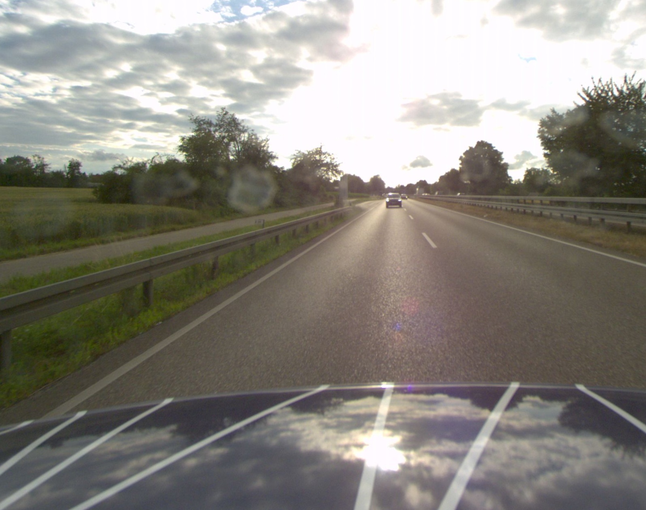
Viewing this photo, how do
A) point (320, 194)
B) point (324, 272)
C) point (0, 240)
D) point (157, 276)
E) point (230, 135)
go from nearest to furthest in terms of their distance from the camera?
1. point (157, 276)
2. point (324, 272)
3. point (0, 240)
4. point (230, 135)
5. point (320, 194)

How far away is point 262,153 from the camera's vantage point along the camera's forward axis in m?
39.2

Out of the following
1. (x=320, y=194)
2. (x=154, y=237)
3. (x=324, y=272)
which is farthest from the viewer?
(x=320, y=194)

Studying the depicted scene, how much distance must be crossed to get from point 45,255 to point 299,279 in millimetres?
10021

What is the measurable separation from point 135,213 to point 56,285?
431 inches

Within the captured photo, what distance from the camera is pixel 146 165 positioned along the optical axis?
95.7 feet

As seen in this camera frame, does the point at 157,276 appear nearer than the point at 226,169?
Yes

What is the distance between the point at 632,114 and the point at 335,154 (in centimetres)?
4575

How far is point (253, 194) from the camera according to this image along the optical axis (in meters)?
34.4

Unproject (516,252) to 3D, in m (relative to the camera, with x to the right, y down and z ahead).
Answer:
(5.02, -0.01, 8.90)

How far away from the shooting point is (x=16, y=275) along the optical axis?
11.0m

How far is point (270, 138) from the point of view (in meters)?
39.9

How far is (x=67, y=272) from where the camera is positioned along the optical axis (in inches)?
412

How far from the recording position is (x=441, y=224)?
57.2ft

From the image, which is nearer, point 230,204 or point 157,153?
point 230,204

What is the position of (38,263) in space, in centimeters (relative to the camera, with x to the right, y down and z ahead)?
(-810, 8, 1274)

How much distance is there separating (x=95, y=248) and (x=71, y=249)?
0.82 meters

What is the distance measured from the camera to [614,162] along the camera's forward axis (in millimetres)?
26063

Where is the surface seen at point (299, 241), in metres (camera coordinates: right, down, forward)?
(-0.74, -0.55, 13.71)

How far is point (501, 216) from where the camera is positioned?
19236 mm

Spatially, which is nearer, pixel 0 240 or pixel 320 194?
pixel 0 240

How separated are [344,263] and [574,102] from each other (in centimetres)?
3118

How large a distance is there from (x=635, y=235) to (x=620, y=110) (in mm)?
27091
